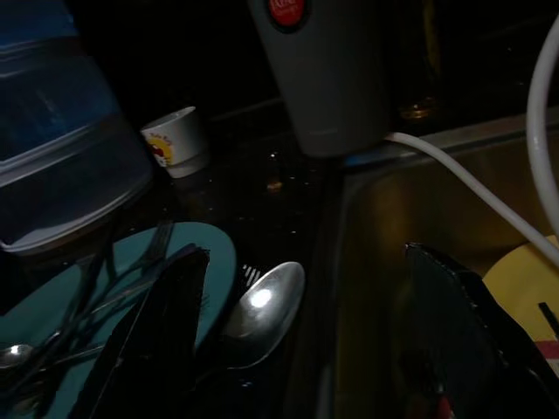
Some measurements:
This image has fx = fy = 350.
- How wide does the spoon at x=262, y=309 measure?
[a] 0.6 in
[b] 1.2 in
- [b] 1.2 in
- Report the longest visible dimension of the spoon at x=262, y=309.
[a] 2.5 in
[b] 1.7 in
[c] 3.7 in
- [a] 2.5 in
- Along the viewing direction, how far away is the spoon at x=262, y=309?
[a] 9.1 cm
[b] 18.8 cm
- [b] 18.8 cm
